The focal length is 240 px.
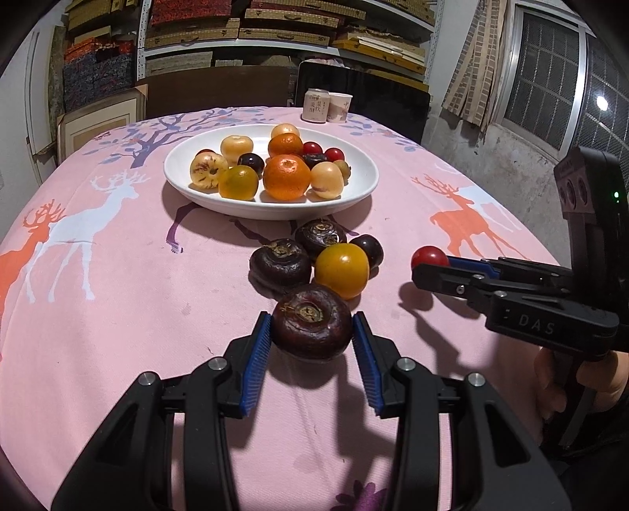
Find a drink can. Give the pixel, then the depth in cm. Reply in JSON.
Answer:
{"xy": [316, 104], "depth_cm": 51.8}

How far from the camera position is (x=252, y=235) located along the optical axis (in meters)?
0.21

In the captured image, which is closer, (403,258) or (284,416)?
(284,416)

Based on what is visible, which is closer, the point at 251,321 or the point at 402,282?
the point at 251,321

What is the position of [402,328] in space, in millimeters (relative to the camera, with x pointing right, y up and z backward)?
(66, -50, -159)

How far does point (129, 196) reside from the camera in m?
0.22

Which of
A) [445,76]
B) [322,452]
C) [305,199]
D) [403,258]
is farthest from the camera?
[445,76]

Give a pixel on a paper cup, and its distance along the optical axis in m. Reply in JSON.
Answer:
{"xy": [340, 106], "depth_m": 0.550}

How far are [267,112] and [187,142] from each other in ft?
1.28

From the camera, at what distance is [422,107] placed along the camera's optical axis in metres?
1.38

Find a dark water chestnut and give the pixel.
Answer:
[312,326]

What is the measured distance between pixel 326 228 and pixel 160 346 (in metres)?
0.15

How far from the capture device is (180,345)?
0.12 meters

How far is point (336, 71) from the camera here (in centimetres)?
108.3

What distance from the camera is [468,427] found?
4.7cm

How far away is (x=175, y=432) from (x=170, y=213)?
19.8cm

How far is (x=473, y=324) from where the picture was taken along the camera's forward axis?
6.53 inches

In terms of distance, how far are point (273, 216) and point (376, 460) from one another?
0.609 ft

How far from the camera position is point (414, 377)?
0.07 metres

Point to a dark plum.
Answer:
(367,248)

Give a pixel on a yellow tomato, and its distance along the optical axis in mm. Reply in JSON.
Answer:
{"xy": [342, 270], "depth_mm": 150}

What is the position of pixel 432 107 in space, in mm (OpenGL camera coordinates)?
(934, 1163, -1412)

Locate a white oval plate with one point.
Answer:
[354, 196]
